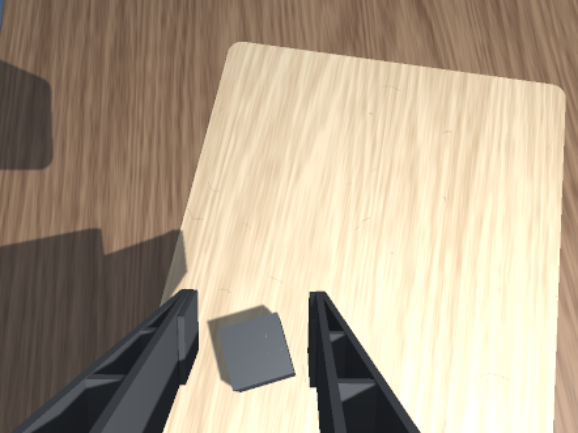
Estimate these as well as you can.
the cube at (x=256, y=352) distance from lens: 33.3 centimetres
pixel (x=463, y=356) distance from lens: 36.3 centimetres
pixel (x=517, y=200) distance from lens: 39.8 centimetres
pixel (x=494, y=365) distance from lens: 36.0 centimetres
pixel (x=120, y=215) distance from lens: 41.0 centimetres
pixel (x=565, y=124) distance from lens: 41.8 centimetres
pixel (x=296, y=139) z distance from camera: 42.2 centimetres
camera-to-pixel (x=262, y=195) distance: 40.8 centimetres
